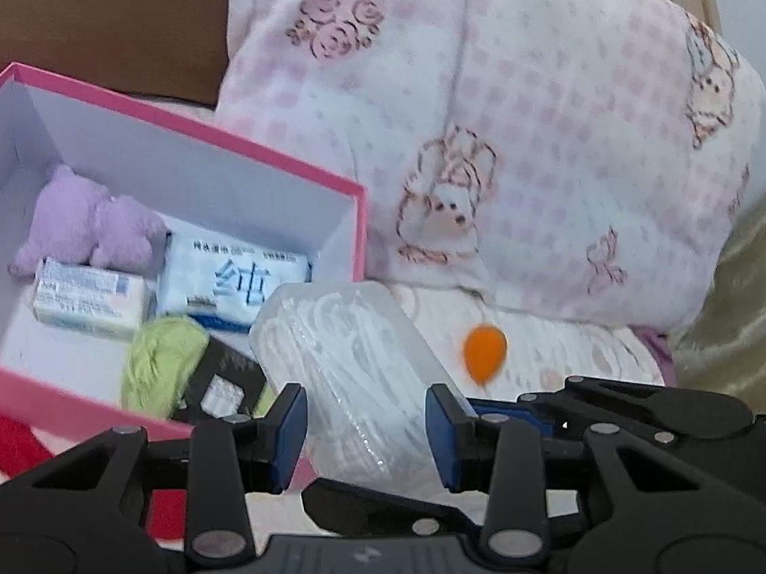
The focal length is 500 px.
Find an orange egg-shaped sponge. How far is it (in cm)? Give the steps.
Location: (484, 350)
Endpoints: (466, 370), (503, 333)
Apparent size = √((503 - 466)² + (370 - 333)²) = 52 px
True size ≈ 4.3 cm
Depth = focal length · true size / apparent size = 500 · 4.3 / 52 = 41.3 cm
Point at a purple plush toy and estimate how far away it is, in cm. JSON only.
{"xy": [86, 228], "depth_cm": 28.7}
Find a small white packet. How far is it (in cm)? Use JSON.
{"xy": [86, 295], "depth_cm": 27.6}
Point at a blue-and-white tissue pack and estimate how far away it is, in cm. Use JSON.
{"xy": [229, 282], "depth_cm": 33.3}
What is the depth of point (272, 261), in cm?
35.7
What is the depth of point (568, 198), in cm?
42.2
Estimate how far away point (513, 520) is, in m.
0.062
